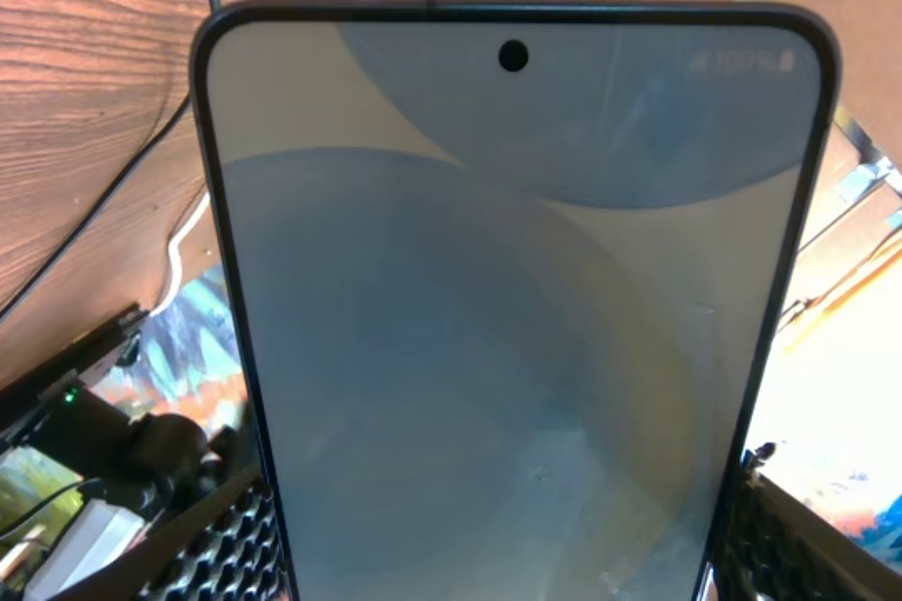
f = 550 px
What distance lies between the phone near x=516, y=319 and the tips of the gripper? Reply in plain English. The gap between the jaw tips and the phone near x=516, y=319 is about 3.7 centimeters.
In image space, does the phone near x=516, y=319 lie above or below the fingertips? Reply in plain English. The phone near x=516, y=319 appears above the fingertips in the photo.
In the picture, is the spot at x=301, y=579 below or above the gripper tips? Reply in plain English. In the picture, the spot at x=301, y=579 is below the gripper tips.
